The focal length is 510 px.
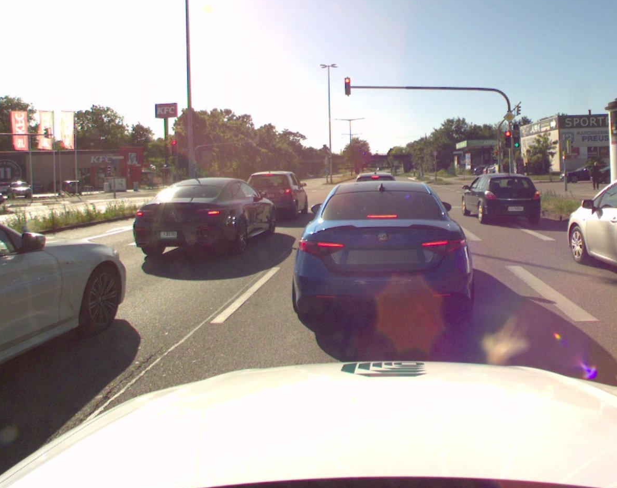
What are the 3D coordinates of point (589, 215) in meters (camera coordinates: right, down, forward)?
(4.42, -0.42, 7.45)

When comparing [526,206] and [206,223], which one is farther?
[526,206]

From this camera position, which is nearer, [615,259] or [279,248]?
[615,259]

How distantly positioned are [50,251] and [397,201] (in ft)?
10.1

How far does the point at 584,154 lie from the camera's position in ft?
166

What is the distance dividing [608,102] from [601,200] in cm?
1693

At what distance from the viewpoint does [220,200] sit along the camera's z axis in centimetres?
969

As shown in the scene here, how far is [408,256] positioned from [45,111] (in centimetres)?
5900

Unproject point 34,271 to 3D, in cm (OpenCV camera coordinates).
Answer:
(-210, 18, 440)

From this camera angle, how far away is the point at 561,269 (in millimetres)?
7337

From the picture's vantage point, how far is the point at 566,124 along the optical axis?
5001 cm

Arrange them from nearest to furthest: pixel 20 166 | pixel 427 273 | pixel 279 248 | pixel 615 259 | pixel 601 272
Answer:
pixel 427 273 < pixel 615 259 < pixel 601 272 < pixel 279 248 < pixel 20 166

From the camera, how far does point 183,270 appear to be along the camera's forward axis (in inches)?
338

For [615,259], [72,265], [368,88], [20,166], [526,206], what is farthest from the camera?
[20,166]

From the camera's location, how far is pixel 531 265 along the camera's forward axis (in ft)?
25.3

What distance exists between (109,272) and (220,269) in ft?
9.73

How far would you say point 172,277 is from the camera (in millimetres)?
8074

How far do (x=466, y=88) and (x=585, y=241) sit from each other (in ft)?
57.4

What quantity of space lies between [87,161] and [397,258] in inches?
3150

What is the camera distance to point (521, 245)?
32.5ft

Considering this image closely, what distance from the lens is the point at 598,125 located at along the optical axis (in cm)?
4975

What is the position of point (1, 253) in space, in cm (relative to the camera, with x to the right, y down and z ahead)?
(-228, 4, 425)

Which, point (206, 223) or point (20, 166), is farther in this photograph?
point (20, 166)
